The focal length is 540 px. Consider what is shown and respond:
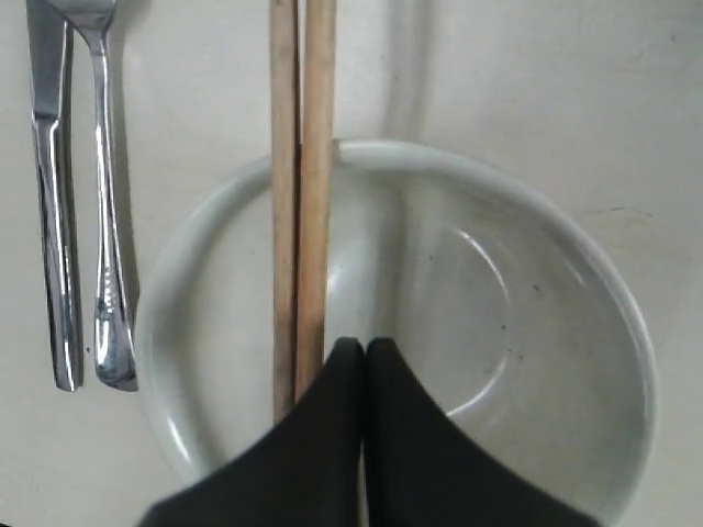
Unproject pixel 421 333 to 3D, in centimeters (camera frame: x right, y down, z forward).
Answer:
(2.3, 2.9, 17.4)

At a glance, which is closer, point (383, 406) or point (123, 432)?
point (383, 406)

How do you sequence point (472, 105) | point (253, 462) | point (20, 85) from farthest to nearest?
point (20, 85), point (472, 105), point (253, 462)

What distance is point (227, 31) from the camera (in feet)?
0.554

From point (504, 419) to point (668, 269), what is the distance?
66 mm

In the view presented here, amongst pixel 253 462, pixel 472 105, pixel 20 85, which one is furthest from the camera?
pixel 20 85

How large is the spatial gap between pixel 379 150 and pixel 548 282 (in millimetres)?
73

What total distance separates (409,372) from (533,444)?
8.6 centimetres

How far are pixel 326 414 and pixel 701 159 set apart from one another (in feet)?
0.420

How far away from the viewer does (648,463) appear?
0.177 m

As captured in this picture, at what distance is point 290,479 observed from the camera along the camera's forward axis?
64 mm

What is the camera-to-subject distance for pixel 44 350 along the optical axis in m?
0.224

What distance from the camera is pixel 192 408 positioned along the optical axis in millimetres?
156

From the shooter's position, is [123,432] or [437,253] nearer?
[437,253]

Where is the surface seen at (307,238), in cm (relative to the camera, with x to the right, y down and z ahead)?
(-0.9, -0.1, 11.8)

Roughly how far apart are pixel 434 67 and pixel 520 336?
0.278 feet

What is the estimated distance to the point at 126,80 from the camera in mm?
181

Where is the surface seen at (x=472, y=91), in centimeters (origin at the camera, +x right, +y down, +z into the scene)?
(3.5, -4.3, 15.7)

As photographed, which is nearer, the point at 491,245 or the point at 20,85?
the point at 491,245

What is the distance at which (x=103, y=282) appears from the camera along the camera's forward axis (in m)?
0.205

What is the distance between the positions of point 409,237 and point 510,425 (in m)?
0.066

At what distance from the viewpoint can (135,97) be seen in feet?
0.597

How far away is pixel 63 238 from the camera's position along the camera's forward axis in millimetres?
202
